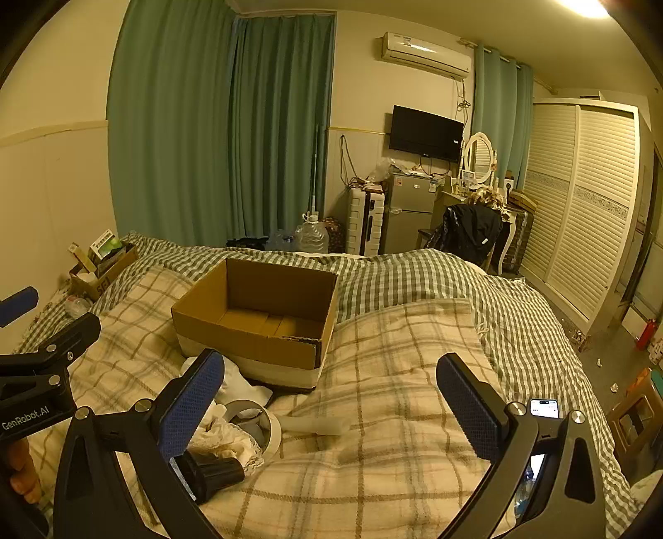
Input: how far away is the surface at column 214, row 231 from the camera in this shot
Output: 198.0 centimeters
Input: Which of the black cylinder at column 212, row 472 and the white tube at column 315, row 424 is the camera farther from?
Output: the white tube
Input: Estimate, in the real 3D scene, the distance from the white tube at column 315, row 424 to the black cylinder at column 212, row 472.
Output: 12.5 centimeters
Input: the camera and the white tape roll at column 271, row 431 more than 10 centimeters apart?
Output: yes
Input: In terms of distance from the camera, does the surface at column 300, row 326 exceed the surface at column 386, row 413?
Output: yes
